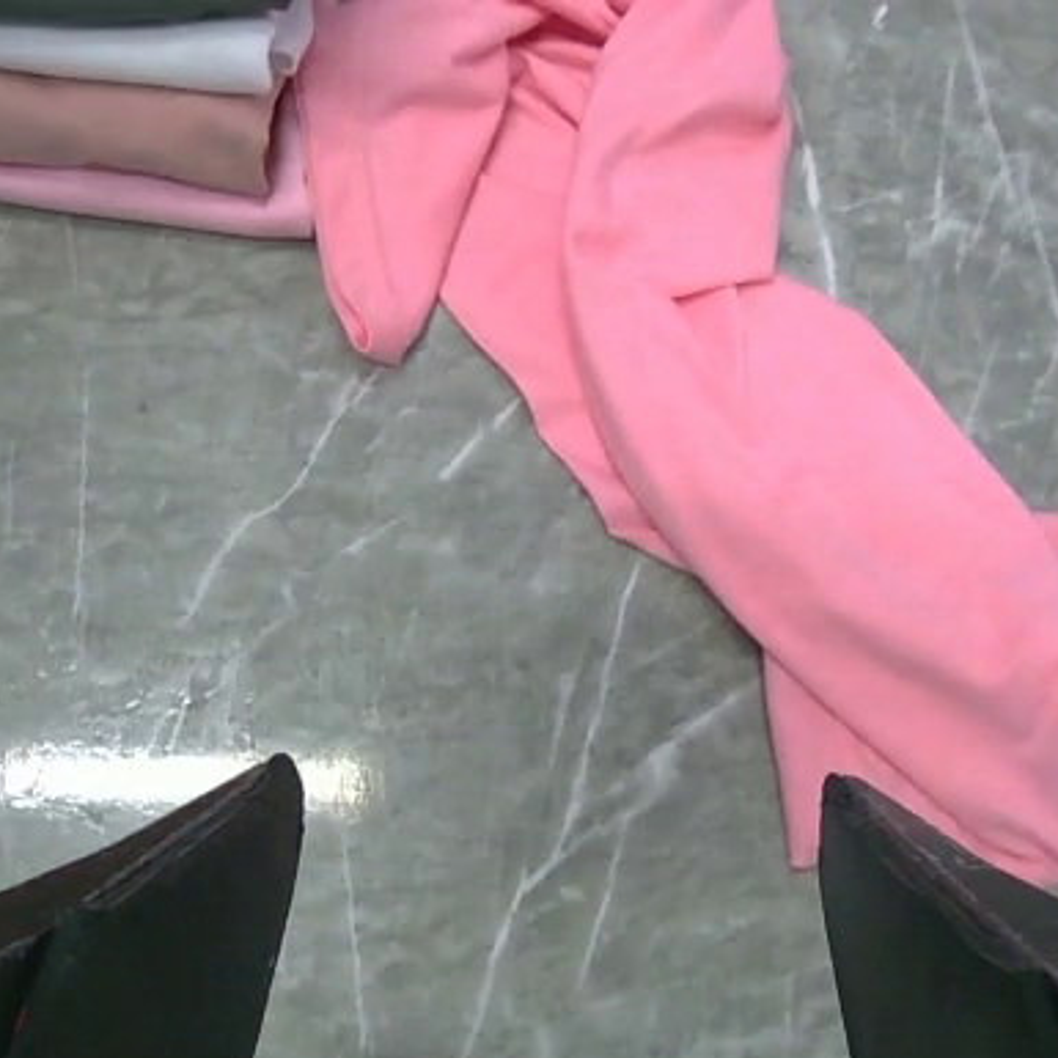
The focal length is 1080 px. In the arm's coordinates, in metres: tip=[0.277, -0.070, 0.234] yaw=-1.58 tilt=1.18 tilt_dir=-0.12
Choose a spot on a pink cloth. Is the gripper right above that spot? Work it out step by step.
Pink cloth: pixel (559, 166)
Going straight down, the gripper lands at: (421, 900)
Error right in the image ≈ 0.036 m
Error up in the image ≈ 0.288 m
Image right, in the arm's axes = (cos(yaw), sin(yaw)) = (cos(-1.58), sin(-1.58)) = (-0.009, -1.000)
Image up, in the arm's axes = (-sin(yaw), cos(yaw)) = (1.000, -0.009)
Move = error right × image right + error up × image up = 0.036 × (-0.009, -1.000) + 0.288 × (1.000, -0.009) = (0.288, -0.039) m
Goal = tip + move = (0.277, -0.070) + (0.288, -0.039) = (0.565, -0.109) m
Length of the move = √(0.288² + (-0.039)²) = 0.291 m
Lined up (within 0.02 m)? 0.291 ≥ 0.02, so no
